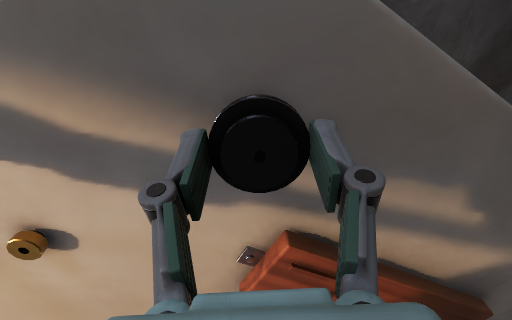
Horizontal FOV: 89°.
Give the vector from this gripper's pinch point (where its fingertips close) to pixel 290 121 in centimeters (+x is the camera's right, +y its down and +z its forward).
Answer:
(1.6, -1.8, -0.2)

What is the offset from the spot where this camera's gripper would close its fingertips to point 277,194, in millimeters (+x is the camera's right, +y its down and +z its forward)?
(17, 33, 96)

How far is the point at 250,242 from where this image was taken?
0.263 m

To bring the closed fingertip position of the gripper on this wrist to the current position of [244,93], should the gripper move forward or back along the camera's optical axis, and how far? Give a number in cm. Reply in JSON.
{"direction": "forward", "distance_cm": 4.5}

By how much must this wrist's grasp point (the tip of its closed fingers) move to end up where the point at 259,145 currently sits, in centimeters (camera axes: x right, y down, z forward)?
(0.0, -0.5, -0.6)

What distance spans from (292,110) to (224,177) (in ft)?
0.176

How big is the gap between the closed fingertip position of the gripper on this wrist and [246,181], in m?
0.016

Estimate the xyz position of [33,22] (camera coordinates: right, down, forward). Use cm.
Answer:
(-12.9, -8.0, 15.0)

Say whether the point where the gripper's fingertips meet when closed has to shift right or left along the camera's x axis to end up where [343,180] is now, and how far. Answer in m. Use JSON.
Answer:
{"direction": "right", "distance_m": 0.036}

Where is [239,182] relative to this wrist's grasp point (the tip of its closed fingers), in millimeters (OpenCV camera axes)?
(-11, 14, 4)

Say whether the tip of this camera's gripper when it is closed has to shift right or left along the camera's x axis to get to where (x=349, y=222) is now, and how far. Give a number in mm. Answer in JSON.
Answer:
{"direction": "right", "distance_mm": 28}

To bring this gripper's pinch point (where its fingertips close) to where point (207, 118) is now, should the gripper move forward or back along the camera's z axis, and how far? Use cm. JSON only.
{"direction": "forward", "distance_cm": 5.3}

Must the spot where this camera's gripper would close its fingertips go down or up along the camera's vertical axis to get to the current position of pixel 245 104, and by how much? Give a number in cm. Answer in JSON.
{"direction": "up", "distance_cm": 2.6}

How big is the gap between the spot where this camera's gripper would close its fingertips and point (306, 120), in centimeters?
7.5

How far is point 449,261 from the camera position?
30.5cm

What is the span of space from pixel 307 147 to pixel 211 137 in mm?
52

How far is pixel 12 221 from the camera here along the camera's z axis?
0.745 feet

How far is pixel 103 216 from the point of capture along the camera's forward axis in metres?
0.231

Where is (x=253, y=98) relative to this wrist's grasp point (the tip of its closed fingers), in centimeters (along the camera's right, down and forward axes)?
(-0.3, -2.8, -0.7)

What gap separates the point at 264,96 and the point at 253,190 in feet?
0.178
